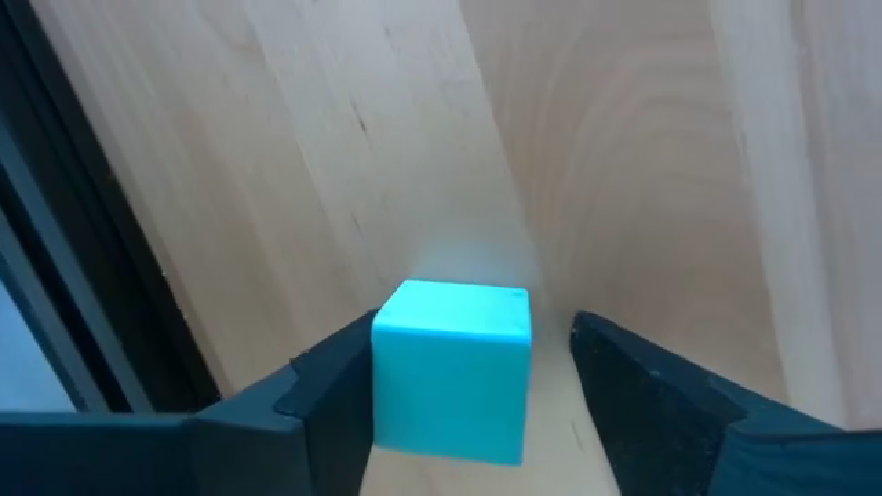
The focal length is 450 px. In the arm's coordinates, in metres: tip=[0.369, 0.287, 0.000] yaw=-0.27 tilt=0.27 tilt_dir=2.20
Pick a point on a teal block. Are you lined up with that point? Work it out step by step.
Teal block: at (452, 365)
Spot straight below the gripper: (486, 331)
Gap right in the picture ≈ -0.002 m
Gap up in the picture ≈ 0.004 m
Picture right, in the arm's axes = (cos(yaw), sin(yaw)) = (cos(-0.27), sin(-0.27)) = (0.964, -0.267)
Picture up, in the arm's axes = (-sin(yaw), cos(yaw)) = (0.267, 0.964)
Move = gap right * picture right + gap up * picture up = -0.002 * (0.964, -0.267) + 0.004 * (0.267, 0.964) = (-0.001, 0.004) m
Goal = tip + move = (0.369, 0.287) + (-0.001, 0.004) = (0.368, 0.291) m
Distance to move = sqrt((-0.001)^2 + 0.004^2) = 0.004 m
Lined up (within 0.02 m)? 0.004 < 0.02, so yes
